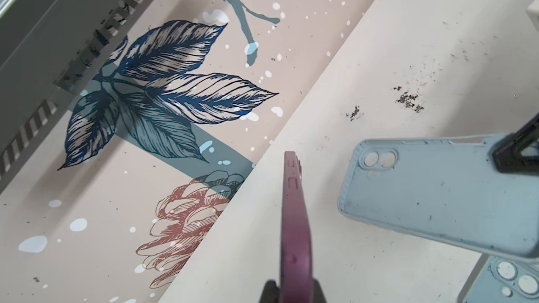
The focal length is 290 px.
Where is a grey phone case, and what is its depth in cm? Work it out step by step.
Position in the image: (440, 196)
Opposite edges: (442, 241), (468, 137)
Size in the image = √((468 − 442)² + (241 − 137)²) = 107 px
Real size ≈ 7.5 cm
Depth = focal length × real size ÷ size in the image = 290 × 7.5 ÷ 107 = 20.3 cm
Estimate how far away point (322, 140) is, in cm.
51.3
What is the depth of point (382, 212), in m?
0.23
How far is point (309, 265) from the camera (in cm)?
7.0
